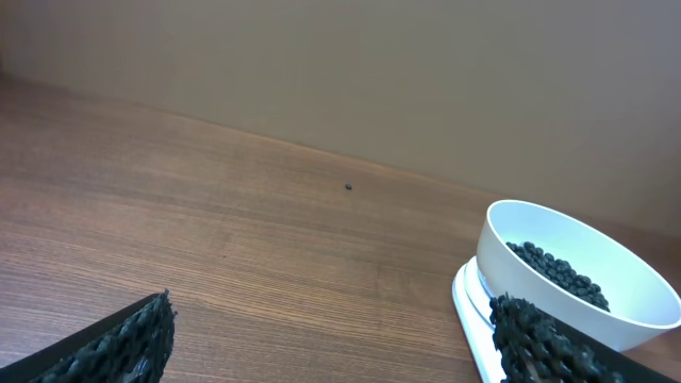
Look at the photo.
Is the scale at pixel (471, 296) on the gripper's right or left side?
=> right
If the end effector wanted to touch the white bowl at pixel (644, 314), how should it shift along each of its own axes in cm? No need to be exact. Leave out the unit. Positive means right and down and forward.
=> [27, 16, 16]
Please report the distance between the lens and the scale at pixel (471, 296). Use cm. No need to be exact. Leave out the unit.
=> 33
